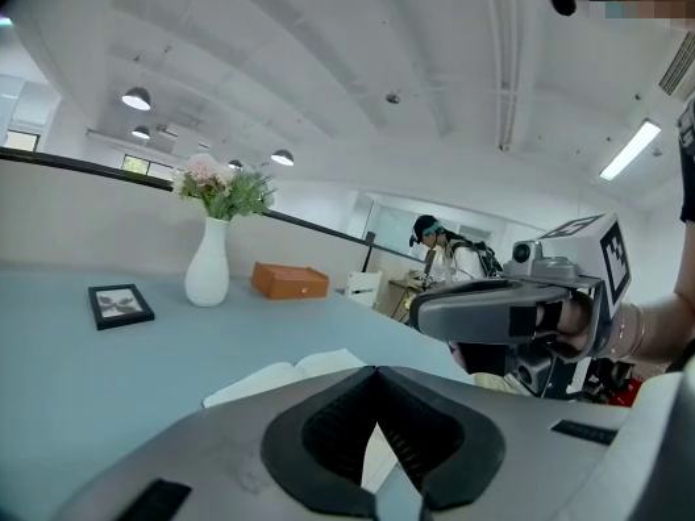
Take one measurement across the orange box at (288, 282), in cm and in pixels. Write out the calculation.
Physical size ≈ 26.7 cm
Edges: (251, 279), (327, 287)
Apparent size = √((327 − 251)² + (287 − 279)²) = 76 px
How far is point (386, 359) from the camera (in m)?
0.44
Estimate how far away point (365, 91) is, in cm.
276.8
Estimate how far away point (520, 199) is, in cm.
270.9
